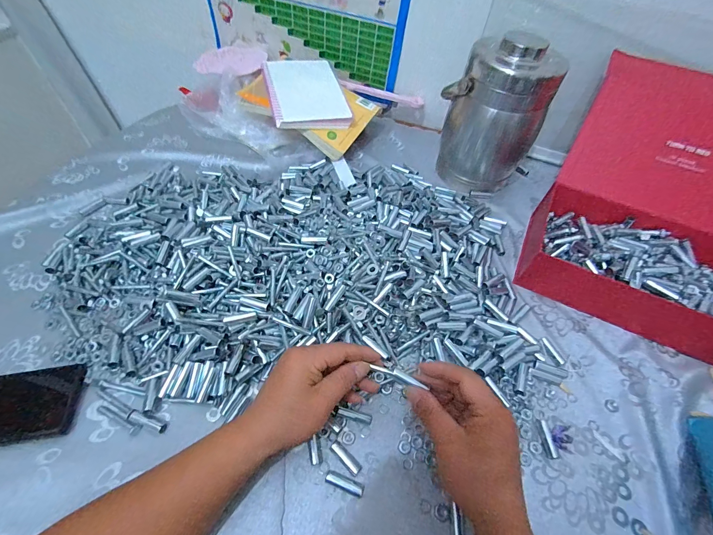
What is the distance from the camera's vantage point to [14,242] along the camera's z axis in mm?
469

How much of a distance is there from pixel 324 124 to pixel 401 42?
0.26 m

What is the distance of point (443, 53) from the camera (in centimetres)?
66.0

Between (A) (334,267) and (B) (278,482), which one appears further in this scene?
(A) (334,267)

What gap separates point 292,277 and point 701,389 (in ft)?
1.81

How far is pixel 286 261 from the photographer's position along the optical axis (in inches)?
17.70

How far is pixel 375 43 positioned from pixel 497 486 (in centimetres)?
78.7

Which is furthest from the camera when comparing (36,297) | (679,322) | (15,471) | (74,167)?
(74,167)

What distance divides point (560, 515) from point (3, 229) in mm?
816

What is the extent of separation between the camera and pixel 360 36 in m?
0.69

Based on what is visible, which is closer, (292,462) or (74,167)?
(292,462)

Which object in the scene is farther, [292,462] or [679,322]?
[679,322]

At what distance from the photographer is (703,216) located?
0.49m

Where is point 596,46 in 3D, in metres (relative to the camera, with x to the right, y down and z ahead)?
(0.448, -0.413, 0.601)

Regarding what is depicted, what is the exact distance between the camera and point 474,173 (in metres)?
0.62

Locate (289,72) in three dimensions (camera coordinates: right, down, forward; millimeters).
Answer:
(-139, -403, 661)

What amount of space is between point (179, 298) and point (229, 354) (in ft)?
0.32

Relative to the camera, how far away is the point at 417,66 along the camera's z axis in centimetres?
69.5

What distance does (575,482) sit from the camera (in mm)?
345

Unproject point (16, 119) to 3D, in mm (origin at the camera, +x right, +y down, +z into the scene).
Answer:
(-995, -432, 928)

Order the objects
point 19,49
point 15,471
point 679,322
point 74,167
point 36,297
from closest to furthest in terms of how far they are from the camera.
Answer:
point 15,471 < point 36,297 < point 679,322 < point 74,167 < point 19,49

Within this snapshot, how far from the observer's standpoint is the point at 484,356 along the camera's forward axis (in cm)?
40.7

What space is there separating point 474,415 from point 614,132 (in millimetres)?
522
